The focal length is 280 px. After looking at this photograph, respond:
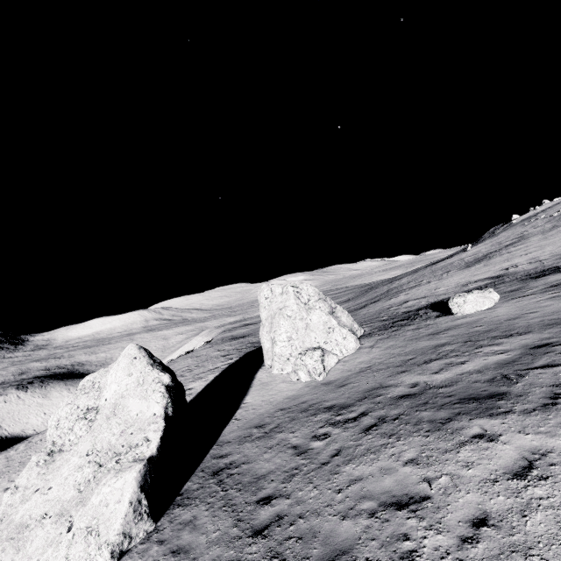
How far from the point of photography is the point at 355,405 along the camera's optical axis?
10.9 metres

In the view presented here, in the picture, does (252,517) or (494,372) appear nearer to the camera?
(252,517)

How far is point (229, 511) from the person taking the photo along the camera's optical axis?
26.6 feet

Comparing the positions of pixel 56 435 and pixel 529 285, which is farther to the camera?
pixel 529 285

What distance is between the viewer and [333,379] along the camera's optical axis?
590 inches

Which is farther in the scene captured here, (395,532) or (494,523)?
(395,532)

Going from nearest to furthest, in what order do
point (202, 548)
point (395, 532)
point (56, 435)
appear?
point (395, 532), point (202, 548), point (56, 435)

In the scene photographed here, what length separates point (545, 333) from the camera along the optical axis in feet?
35.7

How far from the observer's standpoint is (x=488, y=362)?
10.3 meters

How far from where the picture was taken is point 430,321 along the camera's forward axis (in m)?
18.4

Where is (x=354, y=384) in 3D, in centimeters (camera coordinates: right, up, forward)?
(346, -485, 1311)

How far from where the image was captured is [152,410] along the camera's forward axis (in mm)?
11141

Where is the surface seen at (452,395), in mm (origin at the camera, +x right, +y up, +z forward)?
(5407, -3618, 8805)

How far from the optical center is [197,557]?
695cm

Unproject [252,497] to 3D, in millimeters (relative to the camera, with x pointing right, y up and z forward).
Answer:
(-815, -6405, 8281)

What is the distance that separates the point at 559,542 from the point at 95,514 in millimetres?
10633

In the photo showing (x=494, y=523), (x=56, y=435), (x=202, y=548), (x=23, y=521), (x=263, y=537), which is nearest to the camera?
(x=494, y=523)

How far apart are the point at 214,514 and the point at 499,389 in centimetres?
907

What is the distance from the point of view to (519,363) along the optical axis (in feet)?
30.6

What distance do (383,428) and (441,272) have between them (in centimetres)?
3692

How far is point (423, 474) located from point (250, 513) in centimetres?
473

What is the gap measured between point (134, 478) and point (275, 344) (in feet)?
31.0

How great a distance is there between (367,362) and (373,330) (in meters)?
6.64
